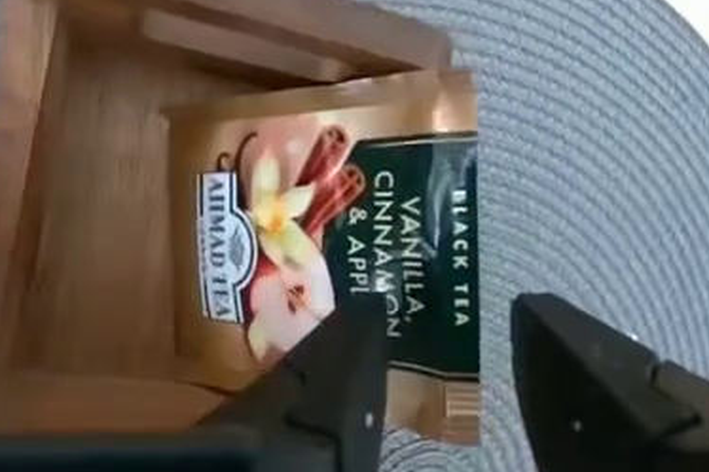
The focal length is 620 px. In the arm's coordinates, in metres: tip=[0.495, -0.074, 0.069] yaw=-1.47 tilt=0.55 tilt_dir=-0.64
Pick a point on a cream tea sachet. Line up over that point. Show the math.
Cream tea sachet: pixel (321, 237)
Where the gripper would land: (449, 306)
Gap right in the picture ≈ -0.020 m
Gap up in the picture ≈ 0.012 m
Picture right, in the arm's axes = (cos(yaw), sin(yaw)) = (cos(-1.47), sin(-1.47)) = (0.101, -0.995)
Picture up, in the arm's axes = (-sin(yaw), cos(yaw)) = (0.995, 0.101)
Move = gap right × picture right + gap up × picture up = -0.020 × (0.101, -0.995) + 0.012 × (0.995, 0.101) = (0.010, 0.021) m
New position = tip + move = (0.495, -0.074) + (0.010, 0.021) = (0.505, -0.053) m
Distance to move = √(0.010² + 0.021²) = 0.023 m
Lined up to begin with (within 0.02 m)? 0.023 ≥ 0.02, so no
